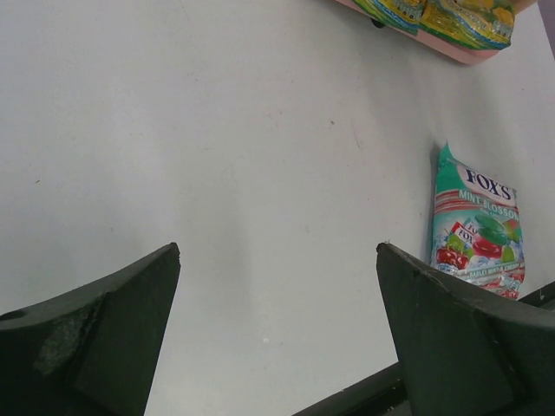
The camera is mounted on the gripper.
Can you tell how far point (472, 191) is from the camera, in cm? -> 37.9 centimeters
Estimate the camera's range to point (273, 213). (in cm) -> 29.7 centimeters
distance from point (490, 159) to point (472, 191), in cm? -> 11.1 centimeters
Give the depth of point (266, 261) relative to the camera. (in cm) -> 28.7 centimeters
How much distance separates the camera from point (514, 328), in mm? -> 61 millimeters
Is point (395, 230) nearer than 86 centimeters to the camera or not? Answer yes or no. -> Yes
